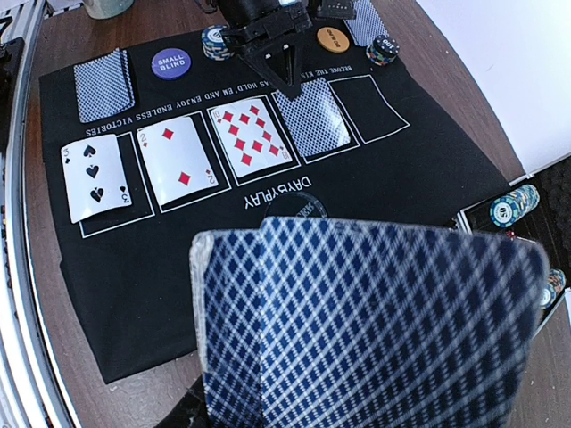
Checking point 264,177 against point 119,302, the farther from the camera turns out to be point 264,177.
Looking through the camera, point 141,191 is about ten inches away.
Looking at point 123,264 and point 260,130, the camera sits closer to point 123,264.
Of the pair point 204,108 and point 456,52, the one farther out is point 456,52.
